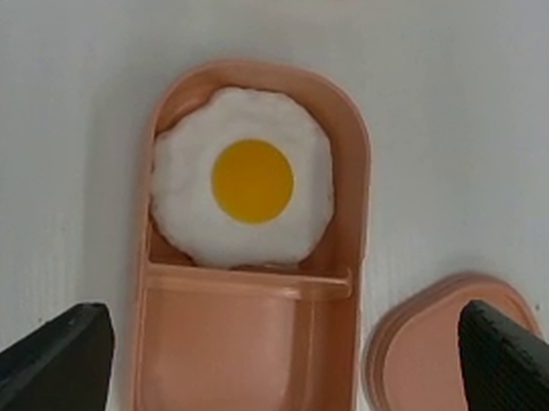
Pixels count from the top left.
For my lab report, what is the width of the fried egg? Answer in a sentence.
The physical width of the fried egg comes out to 85 millimeters.

